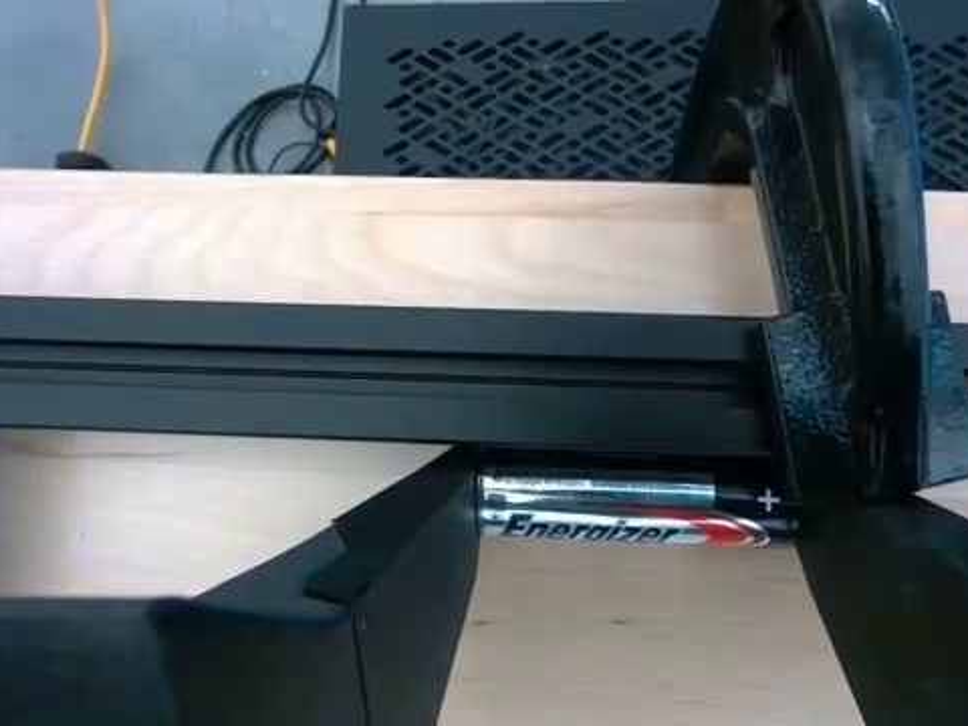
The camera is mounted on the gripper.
sideways offset of the battery at column 628, row 511 from fingertips (centimeters; positive means right) = -0.4
wrist-cam gripper alignment to the black rail at column 337, row 374 (centimeters; use signs: + is right and down) = [-4.1, -2.7]
the black rail at column 337, row 374 depth from viewpoint (centimeters) = 8.2
